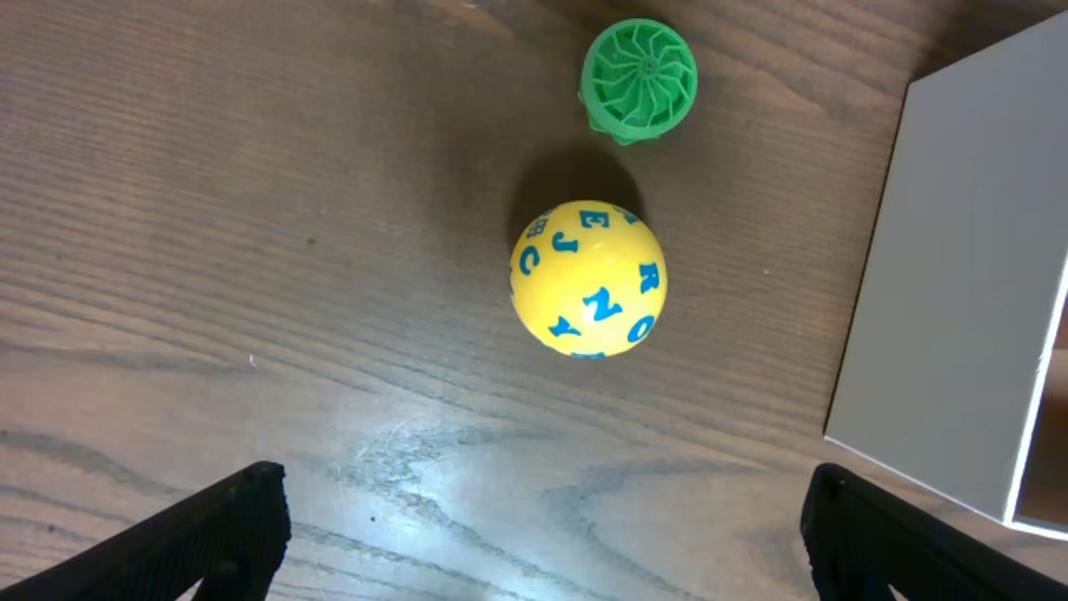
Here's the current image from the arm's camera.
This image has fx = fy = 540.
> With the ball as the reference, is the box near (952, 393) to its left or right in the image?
right
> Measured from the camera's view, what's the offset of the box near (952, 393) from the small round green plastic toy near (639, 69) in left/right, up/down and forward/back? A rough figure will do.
right by 113 mm, down by 136 mm and back by 31 mm
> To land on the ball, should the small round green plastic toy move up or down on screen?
down
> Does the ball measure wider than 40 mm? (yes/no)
yes
